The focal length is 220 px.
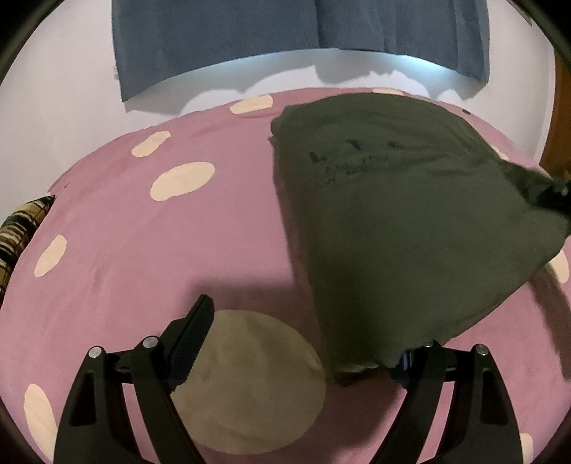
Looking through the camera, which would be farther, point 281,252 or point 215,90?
point 215,90

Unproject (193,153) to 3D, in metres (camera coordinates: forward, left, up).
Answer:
(0.329, 0.158, 0.144)

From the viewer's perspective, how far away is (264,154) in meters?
0.294

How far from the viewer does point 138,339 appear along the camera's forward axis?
12.9 cm

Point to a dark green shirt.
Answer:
(400, 221)

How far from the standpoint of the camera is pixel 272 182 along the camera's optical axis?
0.245 m

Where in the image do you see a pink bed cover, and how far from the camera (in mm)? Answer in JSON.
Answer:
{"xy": [143, 257], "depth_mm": 188}

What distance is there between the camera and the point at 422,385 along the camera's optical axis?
0.151 ft

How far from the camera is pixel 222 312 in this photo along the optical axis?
144 millimetres

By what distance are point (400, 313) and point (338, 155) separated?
0.115 m

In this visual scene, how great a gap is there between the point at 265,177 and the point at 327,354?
0.666 feet

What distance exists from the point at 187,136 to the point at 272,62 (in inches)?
18.23

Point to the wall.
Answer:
(54, 107)

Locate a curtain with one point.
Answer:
(286, 36)

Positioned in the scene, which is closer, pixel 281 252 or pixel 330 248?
pixel 330 248

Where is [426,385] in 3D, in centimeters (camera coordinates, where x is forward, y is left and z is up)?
(4.6, -4.3, -4.5)

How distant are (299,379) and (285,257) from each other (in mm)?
93

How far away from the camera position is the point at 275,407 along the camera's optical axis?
9.8 cm

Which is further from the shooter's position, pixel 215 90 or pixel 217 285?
pixel 215 90

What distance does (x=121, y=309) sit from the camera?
5.82 inches

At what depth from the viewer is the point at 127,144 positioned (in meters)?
0.439
